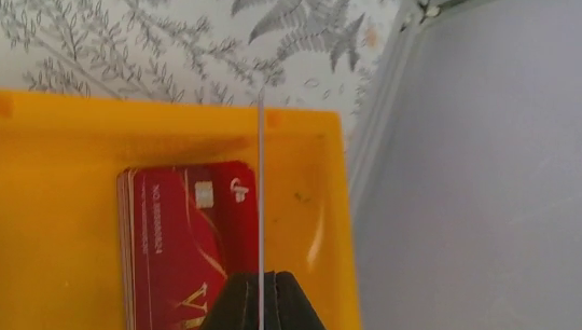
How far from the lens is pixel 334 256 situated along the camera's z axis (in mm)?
183

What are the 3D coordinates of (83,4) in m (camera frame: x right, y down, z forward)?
(-0.095, -0.073, 0.201)

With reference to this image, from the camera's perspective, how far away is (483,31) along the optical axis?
1.284 feet

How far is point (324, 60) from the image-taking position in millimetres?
299

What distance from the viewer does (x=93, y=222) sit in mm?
194

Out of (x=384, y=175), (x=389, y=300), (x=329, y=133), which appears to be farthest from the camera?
(x=384, y=175)

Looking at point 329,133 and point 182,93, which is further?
point 182,93

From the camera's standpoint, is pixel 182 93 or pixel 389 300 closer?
pixel 182 93

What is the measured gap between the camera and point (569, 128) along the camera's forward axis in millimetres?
291

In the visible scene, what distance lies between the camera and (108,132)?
0.133m

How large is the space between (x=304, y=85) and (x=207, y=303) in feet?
0.479

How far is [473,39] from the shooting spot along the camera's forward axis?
394 millimetres

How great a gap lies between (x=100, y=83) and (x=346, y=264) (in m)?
0.133

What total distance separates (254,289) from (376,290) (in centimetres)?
25.1

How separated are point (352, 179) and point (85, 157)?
184 millimetres

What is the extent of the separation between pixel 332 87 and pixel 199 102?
0.100m

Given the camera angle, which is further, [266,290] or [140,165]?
[140,165]

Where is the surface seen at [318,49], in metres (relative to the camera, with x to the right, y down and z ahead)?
(0.017, -0.075, 0.296)

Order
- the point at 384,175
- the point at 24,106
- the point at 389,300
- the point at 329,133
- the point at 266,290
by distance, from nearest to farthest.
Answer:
the point at 266,290 < the point at 24,106 < the point at 329,133 < the point at 389,300 < the point at 384,175

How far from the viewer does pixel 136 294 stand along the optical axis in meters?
0.182

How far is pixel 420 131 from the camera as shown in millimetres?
376

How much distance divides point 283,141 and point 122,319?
104mm

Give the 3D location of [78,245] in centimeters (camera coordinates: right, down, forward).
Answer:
(-8.9, 3.4, 18.9)
